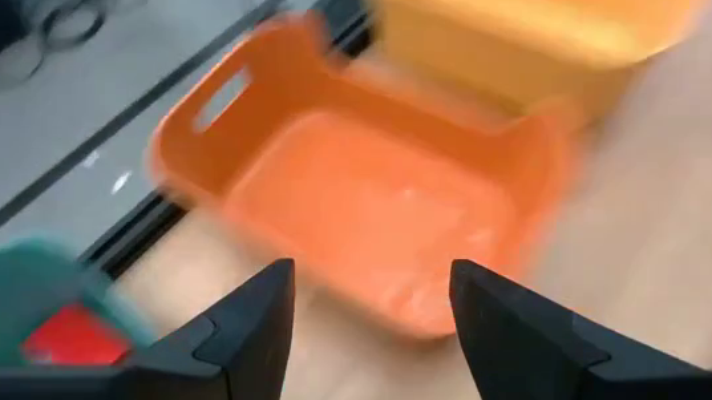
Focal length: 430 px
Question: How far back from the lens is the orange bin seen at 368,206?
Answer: From the viewpoint of this photo, the orange bin seen at 368,206 is 29.3 centimeters away.

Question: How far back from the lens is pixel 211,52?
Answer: From the viewpoint of this photo, pixel 211,52 is 166.6 centimeters away.

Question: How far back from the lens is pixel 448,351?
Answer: From the viewpoint of this photo, pixel 448,351 is 24.4 centimeters away.

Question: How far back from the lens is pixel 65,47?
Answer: From the viewpoint of this photo, pixel 65,47 is 177.2 centimeters away.

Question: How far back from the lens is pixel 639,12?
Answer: From the viewpoint of this photo, pixel 639,12 is 33.4 centimeters away.

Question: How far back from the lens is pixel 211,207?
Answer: From the viewpoint of this photo, pixel 211,207 is 21.6 centimeters away.

